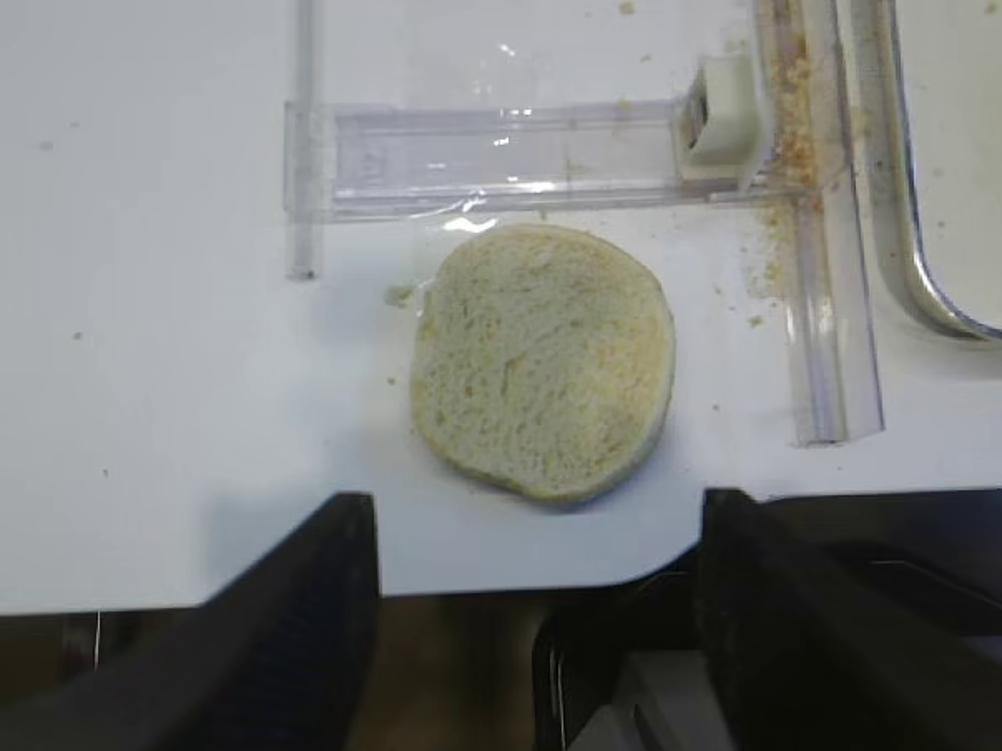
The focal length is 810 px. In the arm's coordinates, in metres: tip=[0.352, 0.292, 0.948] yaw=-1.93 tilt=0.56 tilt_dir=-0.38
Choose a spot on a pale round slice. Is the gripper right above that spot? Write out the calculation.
Pale round slice: at (544, 356)
Going straight down, the gripper lands at: (527, 531)
Gap right in the image ~ 0.005 m
Gap up in the image ~ 0.054 m
Image right, in the arm's axes = (cos(yaw), sin(yaw)) = (cos(-1.93), sin(-1.93)) = (-0.352, -0.936)
Image up, in the arm's axes = (-sin(yaw), cos(yaw)) = (0.936, -0.352)
Move = gap right * image right + gap up * image up = 0.005 * (-0.352, -0.936) + 0.054 * (0.936, -0.352) = (0.049, -0.024) m
New position = tip + move = (0.352, 0.292) + (0.049, -0.024) = (0.401, 0.268) m
Length of the move = sqrt(0.049**2 + (-0.024)**2) = 0.055 m
Lined up (within 0.02 m)? 0.055 >= 0.02, so no
